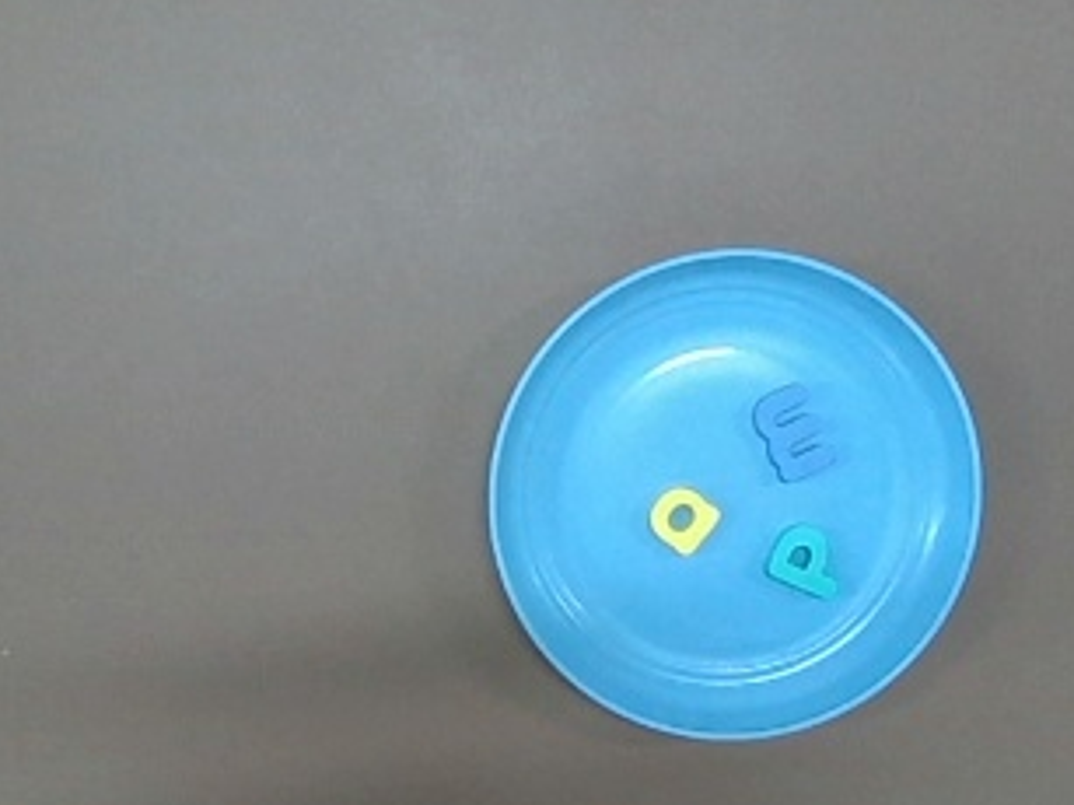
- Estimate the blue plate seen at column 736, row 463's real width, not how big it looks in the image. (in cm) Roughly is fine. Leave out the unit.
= 20
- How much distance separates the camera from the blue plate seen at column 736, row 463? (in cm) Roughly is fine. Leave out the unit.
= 56
